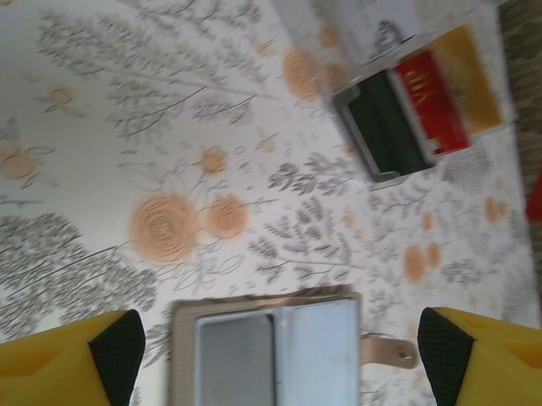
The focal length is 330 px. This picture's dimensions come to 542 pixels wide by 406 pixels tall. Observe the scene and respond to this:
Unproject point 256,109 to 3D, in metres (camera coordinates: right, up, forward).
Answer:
(-0.013, 0.070, 0.245)

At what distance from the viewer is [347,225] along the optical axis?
0.289 metres

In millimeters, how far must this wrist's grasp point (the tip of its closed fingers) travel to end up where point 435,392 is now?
44

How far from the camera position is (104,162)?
7.08 inches

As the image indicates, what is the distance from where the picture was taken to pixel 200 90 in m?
0.219

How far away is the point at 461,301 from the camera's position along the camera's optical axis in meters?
0.393

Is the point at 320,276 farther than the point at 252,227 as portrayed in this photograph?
Yes

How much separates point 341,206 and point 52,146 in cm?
21.2

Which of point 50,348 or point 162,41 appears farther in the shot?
point 162,41

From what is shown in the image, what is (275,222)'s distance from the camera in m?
0.243

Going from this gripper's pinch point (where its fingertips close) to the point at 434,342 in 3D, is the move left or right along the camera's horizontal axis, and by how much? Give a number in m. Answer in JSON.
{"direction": "right", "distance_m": 0.040}

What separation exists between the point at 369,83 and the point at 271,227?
141mm

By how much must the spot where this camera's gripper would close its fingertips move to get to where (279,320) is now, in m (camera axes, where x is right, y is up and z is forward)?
(0.002, -0.047, 0.133)

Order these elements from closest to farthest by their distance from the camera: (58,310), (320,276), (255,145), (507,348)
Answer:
1. (507,348)
2. (58,310)
3. (255,145)
4. (320,276)

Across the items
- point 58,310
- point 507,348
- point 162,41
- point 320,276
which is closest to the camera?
point 507,348

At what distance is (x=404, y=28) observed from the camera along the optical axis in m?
0.251

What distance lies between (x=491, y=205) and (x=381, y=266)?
0.902ft

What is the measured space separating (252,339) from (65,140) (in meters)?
0.159

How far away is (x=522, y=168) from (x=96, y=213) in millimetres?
712

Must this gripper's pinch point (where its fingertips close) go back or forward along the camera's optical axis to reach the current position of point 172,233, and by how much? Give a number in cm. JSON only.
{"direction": "forward", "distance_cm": 10.4}

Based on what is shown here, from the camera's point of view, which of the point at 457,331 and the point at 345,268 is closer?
the point at 457,331

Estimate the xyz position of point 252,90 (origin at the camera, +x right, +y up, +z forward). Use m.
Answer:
(-0.016, 0.084, 0.245)

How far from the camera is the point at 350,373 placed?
0.883ft

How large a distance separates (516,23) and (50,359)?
2.728 ft

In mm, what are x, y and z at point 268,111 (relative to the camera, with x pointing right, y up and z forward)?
(-4, 70, 251)

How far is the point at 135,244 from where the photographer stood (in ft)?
0.605

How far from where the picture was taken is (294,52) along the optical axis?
0.899 ft
